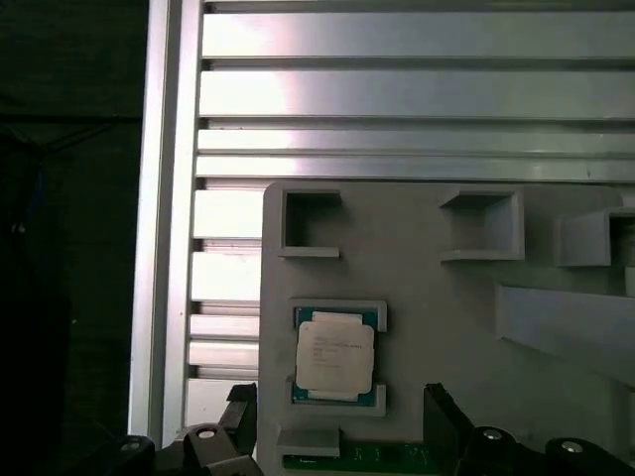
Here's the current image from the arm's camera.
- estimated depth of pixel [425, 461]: 21.5 centimeters.
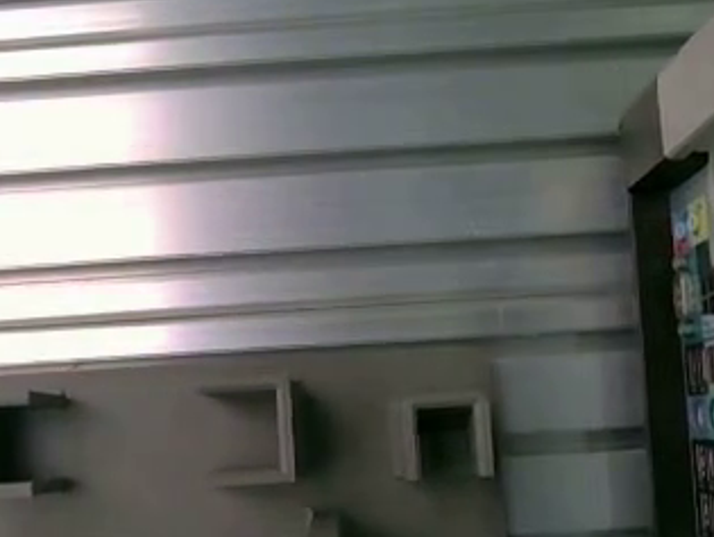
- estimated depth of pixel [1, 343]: 36.1 centimeters.
